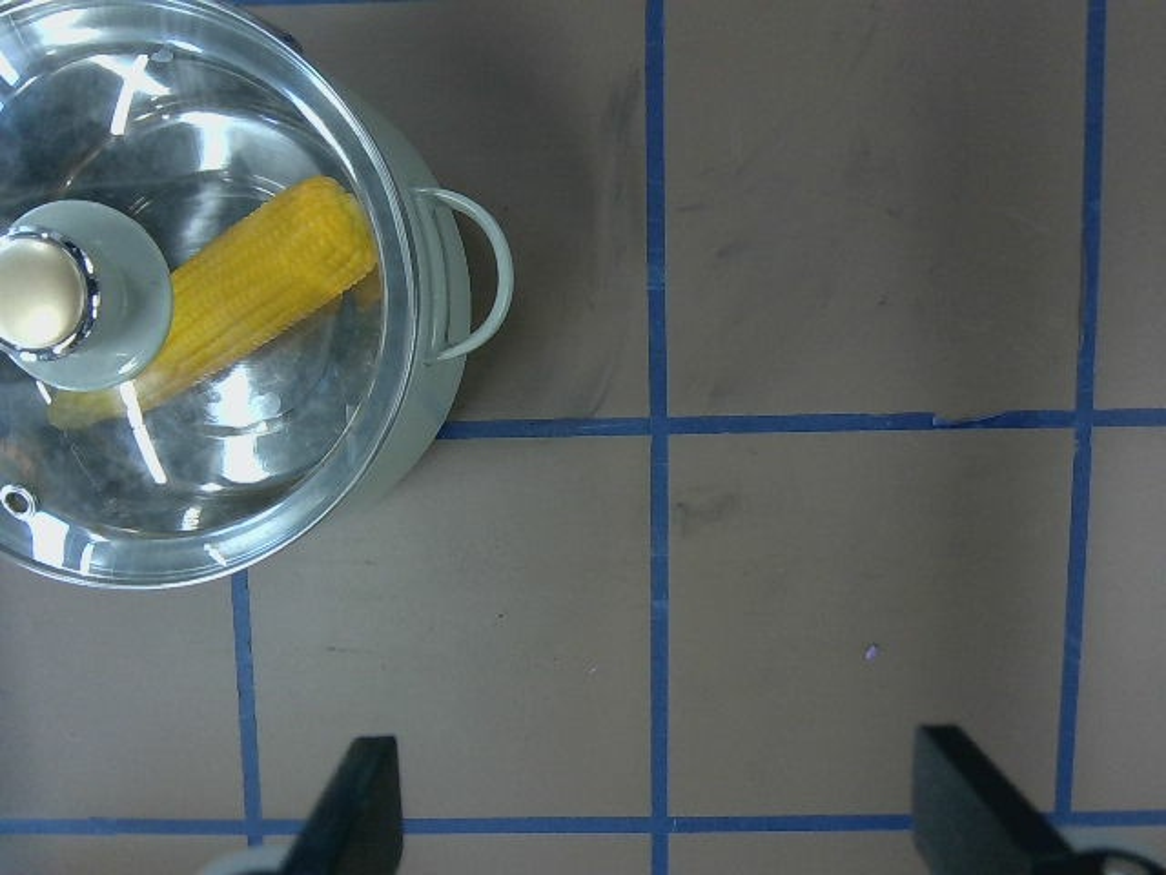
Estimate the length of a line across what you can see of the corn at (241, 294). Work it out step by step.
True size ≈ 4.9 cm
Edges: (209, 244), (270, 339)
Size in the image = sqrt((270 - 209)^2 + (339 - 244)^2) = 113 px
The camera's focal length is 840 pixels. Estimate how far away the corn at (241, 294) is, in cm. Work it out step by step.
Depth = focal length * true size / size in the image = 840 * 4.9 / 113 = 36.4 cm
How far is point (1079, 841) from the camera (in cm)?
49.6
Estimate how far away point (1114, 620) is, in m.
0.481
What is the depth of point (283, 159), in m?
0.406
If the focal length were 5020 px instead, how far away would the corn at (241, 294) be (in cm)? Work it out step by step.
Depth = focal length * true size / size in the image = 5020 * 4.9 / 113 = 217.7 cm
